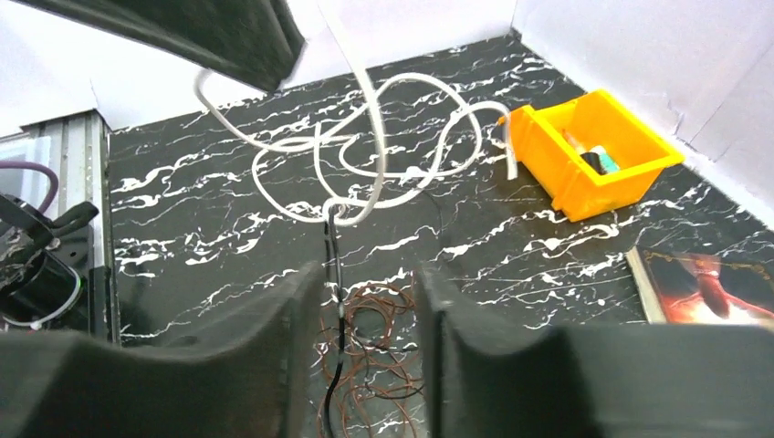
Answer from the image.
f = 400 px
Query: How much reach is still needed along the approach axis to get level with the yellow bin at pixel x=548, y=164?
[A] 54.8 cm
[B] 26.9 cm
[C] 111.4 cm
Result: B
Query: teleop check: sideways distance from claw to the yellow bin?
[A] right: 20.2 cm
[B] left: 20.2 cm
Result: A
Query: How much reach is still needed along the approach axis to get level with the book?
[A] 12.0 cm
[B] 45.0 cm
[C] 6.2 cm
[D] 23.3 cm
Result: A
